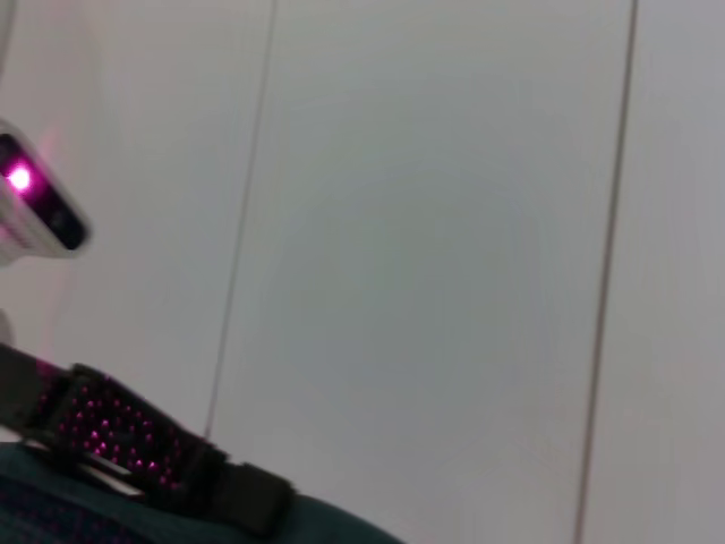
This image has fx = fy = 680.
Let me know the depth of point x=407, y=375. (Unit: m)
0.477 m.

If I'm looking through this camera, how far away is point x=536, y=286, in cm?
42.3 cm.

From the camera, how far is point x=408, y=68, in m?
0.512 m.

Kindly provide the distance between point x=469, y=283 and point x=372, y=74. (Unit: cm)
19.3 cm.

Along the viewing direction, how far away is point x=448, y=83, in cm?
48.7 cm.

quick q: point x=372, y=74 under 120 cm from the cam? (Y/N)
Y.

